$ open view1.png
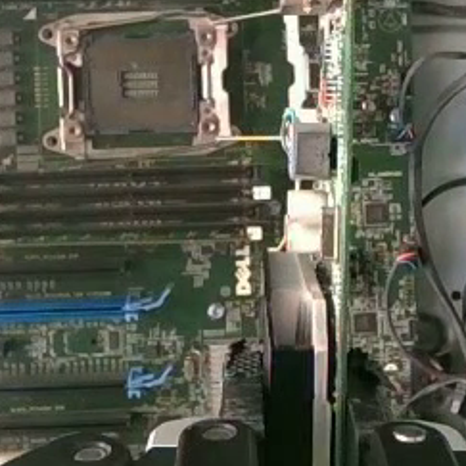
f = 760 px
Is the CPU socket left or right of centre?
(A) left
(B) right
(A) left
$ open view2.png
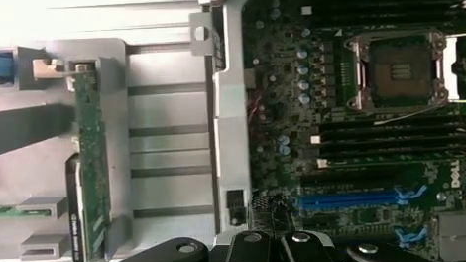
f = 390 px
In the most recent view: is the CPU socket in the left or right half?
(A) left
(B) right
(B) right
